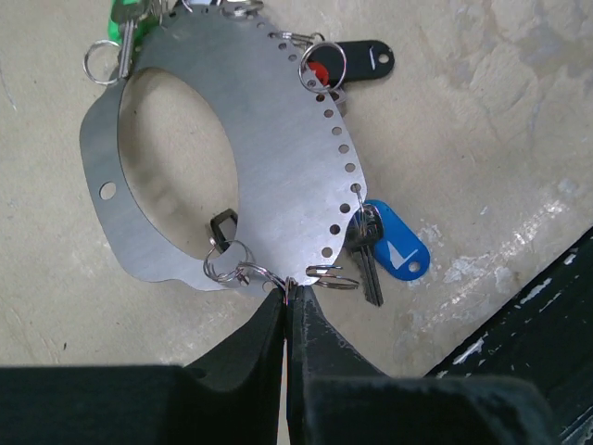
Input: What's the camera depth reading for pixel (218, 197)?
Output: Approx. 21.5cm
Input: What's the camera depth reading for pixel (337, 277)?
Output: Approx. 19.2cm
Input: What's the camera depth reading for pixel (413, 35)?
Output: Approx. 21.1cm
Input: What's the camera depth reading for pixel (574, 415)?
Output: Approx. 18.5cm
Input: What's the camera depth reading for pixel (432, 322)?
Output: Approx. 20.1cm
Input: What's the camera depth reading for pixel (73, 211)?
Output: Approx. 22.1cm
Input: How far is pixel (47, 83) from where the picture was taken?
Output: Approx. 22.8cm
Input: Distance from pixel (47, 83) to pixel (218, 197)?
Output: Approx. 11.8cm
